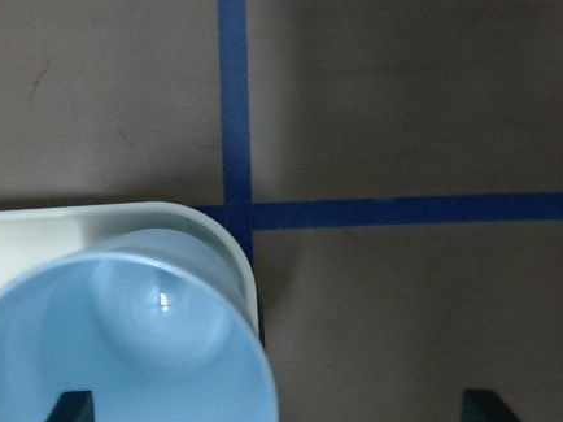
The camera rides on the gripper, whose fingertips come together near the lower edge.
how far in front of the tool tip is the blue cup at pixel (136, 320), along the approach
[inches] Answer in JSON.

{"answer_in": 2.4}

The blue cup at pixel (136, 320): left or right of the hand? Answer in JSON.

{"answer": "left"}

